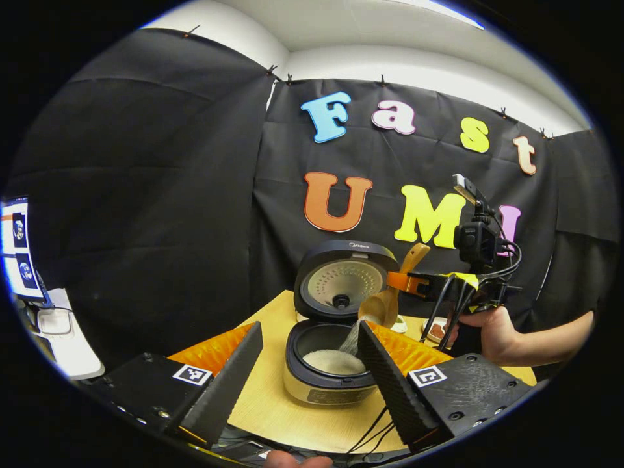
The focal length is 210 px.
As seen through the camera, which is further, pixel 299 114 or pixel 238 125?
pixel 299 114

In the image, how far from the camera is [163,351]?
25.53 inches

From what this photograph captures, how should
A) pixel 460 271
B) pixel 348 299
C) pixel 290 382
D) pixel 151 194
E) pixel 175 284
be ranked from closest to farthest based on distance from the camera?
pixel 290 382
pixel 348 299
pixel 151 194
pixel 175 284
pixel 460 271

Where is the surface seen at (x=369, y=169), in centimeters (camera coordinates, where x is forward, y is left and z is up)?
(89.2, -26.4, 33.8)

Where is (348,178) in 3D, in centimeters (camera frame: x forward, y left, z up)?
(91.5, -16.8, 29.2)

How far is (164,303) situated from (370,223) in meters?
1.013

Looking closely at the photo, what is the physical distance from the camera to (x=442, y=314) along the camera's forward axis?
83.0 centimetres

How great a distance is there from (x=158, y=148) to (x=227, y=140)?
12.96 inches

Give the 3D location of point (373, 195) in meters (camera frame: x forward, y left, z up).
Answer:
(0.900, -0.278, 0.201)

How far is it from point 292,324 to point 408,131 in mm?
1071

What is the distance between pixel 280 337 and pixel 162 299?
54.9 cm

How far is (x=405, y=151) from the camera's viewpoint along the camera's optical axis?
2.748 ft

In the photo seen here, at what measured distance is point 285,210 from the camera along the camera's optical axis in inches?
38.61

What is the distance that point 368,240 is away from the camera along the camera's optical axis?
0.925m

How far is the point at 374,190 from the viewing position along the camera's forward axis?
89.8cm

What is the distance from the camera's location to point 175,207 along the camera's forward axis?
680 millimetres

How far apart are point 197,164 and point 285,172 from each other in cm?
42.0

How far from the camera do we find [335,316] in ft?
1.532

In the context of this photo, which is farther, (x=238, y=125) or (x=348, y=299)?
(x=238, y=125)

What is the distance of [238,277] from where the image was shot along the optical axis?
3.310 feet

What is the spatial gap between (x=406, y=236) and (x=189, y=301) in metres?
1.058

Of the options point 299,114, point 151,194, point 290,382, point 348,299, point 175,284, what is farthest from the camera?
point 299,114

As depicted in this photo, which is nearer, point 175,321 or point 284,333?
point 284,333
